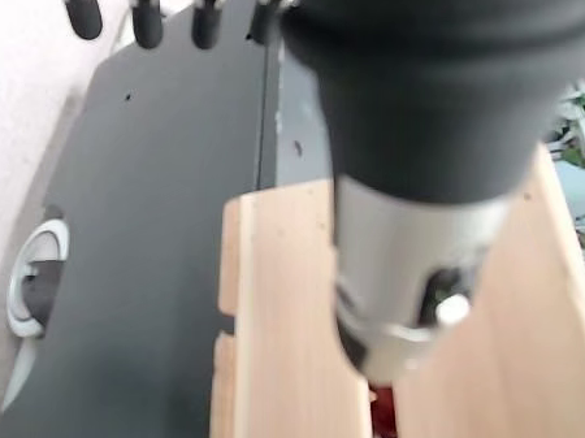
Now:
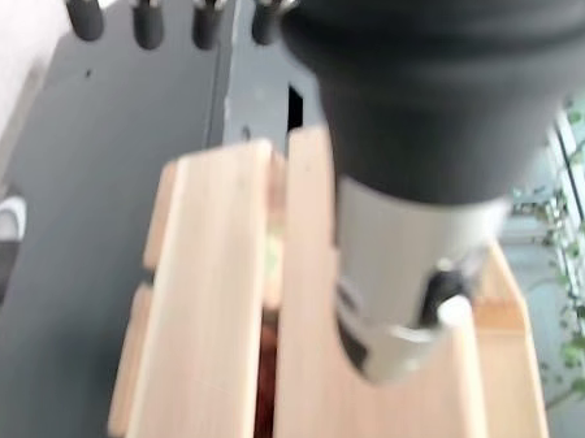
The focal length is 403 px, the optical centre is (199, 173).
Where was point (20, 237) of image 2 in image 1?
[62, 257]
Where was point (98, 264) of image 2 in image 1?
[148, 280]
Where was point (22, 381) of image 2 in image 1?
[72, 401]
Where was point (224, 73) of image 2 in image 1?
[271, 89]
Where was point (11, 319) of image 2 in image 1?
[57, 338]
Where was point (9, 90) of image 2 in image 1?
[47, 116]
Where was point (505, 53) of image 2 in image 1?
on the gripper
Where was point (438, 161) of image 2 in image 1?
on the gripper
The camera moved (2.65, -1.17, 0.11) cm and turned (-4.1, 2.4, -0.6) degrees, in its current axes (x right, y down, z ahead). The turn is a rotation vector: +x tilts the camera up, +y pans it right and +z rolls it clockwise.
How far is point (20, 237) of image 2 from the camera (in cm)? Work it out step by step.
Match in image 1: (62, 257)
Lens distortion: small
Corrected for the turn = (62, 257) rotated by (4.1, -2.4, 0.6) degrees = (44, 227)
Shift in x = 44 - 20 = 24 px
Pixels from centre = 44 - 199 = -155 px
Depth = (focal length * move right - pixels from centre * move ahead) / shift = (403 * 2.65 - (-155) * 0.11) / 24 = (1067.95 - (-17.05)) / 24 = 1085 / 24 = 45.2 cm
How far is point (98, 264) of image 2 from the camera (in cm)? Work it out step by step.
Match in image 1: (148, 280)
Lens distortion: small
Corrected for the turn = (148, 280) rotated by (4.1, -2.4, 0.6) degrees = (131, 250)
Shift in x = 131 - 98 = 33 px
Pixels from centre = 131 - 199 = -68 px
Depth = (focal length * move right - pixels from centre * move ahead) / shift = (403 * 2.65 - (-68) * 0.11) / 33 = (1067.95 - (-7.48)) / 33 = 1075.43 / 33 = 32.6 cm
